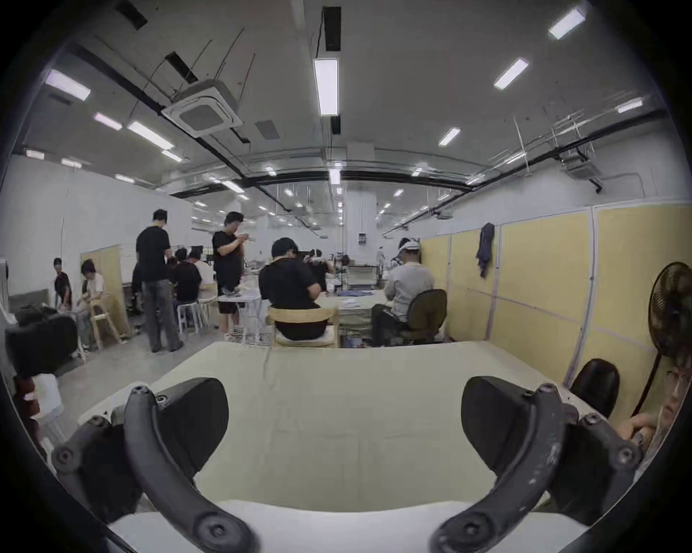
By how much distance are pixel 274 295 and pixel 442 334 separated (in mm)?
2202

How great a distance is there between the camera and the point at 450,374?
2.949ft

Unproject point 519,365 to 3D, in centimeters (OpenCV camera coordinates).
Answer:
(97.7, 50.0, 82.2)

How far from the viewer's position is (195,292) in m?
2.596

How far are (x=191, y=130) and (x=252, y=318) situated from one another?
3310 millimetres

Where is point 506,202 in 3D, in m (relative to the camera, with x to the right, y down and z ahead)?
(5.200, -2.416, 5.107)

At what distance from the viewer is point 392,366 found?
3.386ft

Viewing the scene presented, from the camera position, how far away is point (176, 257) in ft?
8.172

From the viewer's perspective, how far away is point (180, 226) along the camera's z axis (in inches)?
194.94

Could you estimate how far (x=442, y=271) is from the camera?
2710 millimetres

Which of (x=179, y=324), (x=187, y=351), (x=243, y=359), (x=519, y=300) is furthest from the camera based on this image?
(x=179, y=324)

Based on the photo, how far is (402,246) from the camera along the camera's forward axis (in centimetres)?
198.0

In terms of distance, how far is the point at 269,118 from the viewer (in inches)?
181.34

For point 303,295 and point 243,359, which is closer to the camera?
point 243,359

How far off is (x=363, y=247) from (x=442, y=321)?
5.208m

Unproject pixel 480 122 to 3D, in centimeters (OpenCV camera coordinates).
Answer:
(386.6, -445.1, 401.8)

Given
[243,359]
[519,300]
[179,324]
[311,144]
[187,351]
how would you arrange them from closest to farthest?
1. [243,359]
2. [519,300]
3. [187,351]
4. [179,324]
5. [311,144]

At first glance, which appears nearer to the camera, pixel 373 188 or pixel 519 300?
pixel 519 300

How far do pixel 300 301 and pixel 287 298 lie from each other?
0.096m

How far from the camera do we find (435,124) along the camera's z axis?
477.8cm

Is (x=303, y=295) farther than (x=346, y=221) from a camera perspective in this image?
No

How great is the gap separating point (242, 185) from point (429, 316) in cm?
680.7

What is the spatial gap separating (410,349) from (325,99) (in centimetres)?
326.5
